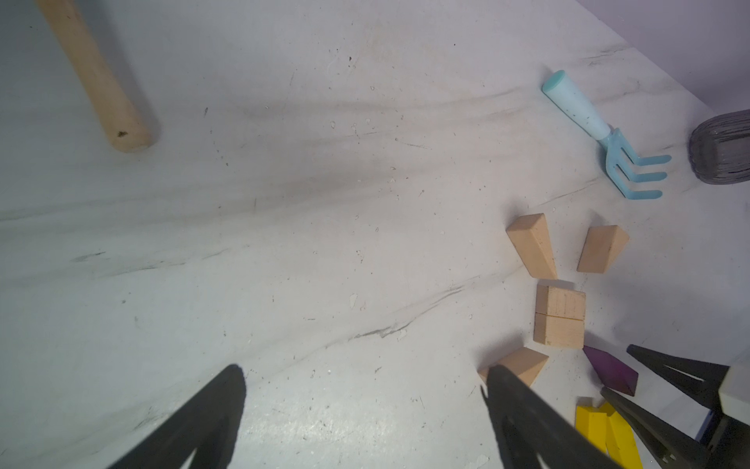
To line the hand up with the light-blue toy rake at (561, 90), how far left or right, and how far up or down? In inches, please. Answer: Approximately 8.8 inches right and 3.4 inches up.
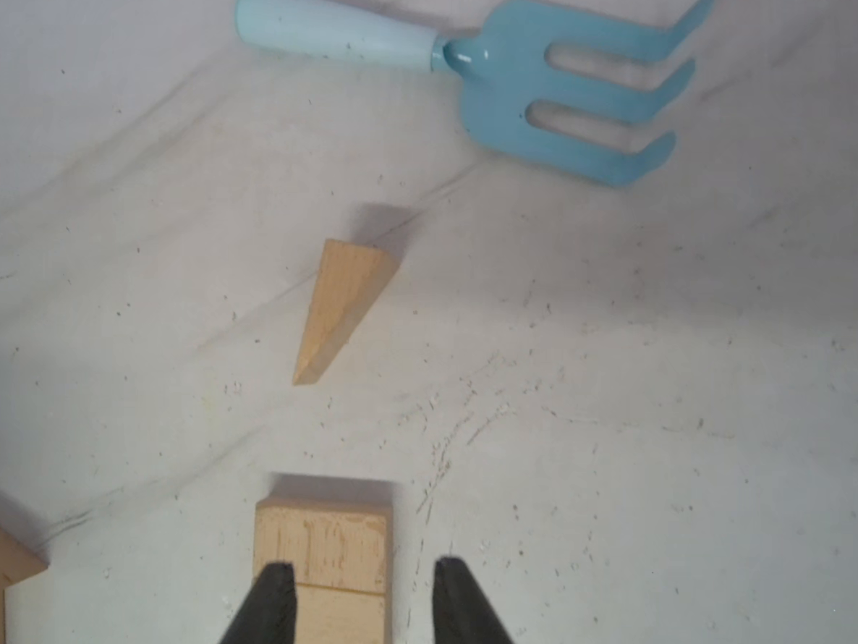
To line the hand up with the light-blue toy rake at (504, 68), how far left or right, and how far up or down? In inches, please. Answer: Approximately 2.6 inches right and 3.2 inches up.
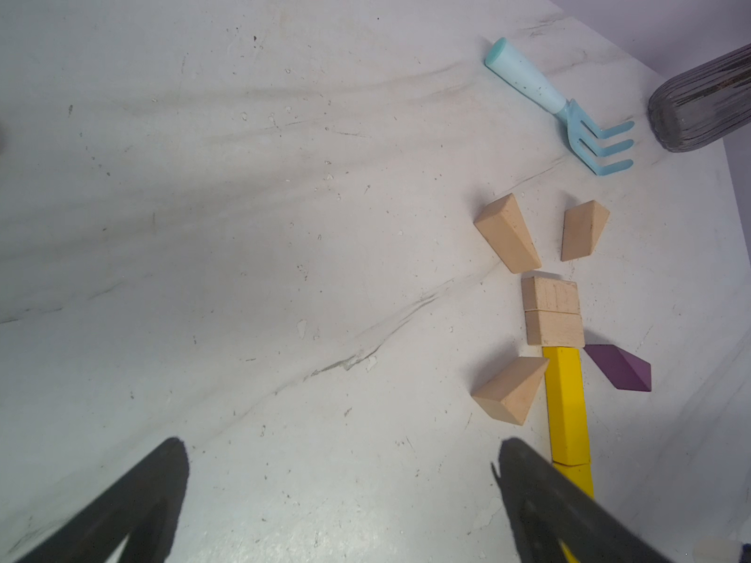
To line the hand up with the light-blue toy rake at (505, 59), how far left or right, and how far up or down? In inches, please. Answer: Approximately 6.4 inches right and 5.0 inches up.
